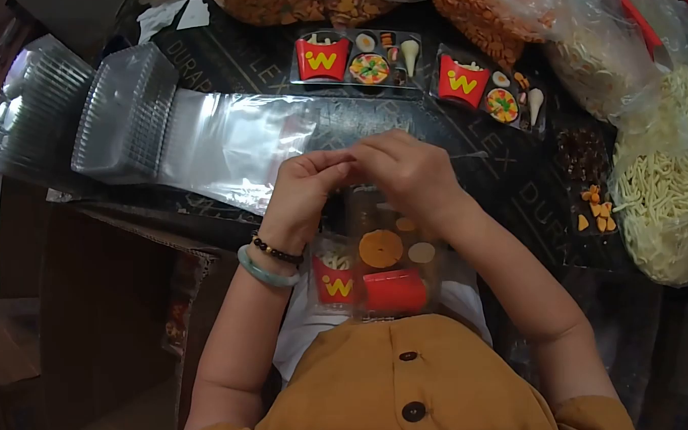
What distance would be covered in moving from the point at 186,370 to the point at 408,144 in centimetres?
40.4

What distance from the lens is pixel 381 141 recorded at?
29.8 cm

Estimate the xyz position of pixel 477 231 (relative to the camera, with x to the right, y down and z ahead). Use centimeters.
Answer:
(13.3, 1.6, 29.2)

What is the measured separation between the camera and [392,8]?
444 millimetres

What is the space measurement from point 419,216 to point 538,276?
15.2 cm

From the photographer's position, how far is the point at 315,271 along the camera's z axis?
1.514ft

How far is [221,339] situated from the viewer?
298 mm

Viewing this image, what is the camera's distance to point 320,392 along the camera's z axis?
9.80 inches

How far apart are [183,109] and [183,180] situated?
0.127 meters

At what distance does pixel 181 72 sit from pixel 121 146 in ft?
0.679

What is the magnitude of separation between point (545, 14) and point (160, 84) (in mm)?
614

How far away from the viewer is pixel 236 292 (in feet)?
0.998

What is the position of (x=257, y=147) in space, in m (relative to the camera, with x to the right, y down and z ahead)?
(-0.123, -0.096, 0.426)

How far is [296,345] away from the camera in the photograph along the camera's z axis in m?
0.458

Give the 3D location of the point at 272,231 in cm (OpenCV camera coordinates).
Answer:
(-6.9, 1.6, 29.5)

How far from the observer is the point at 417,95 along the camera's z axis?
0.437 metres

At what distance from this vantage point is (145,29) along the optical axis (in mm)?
473
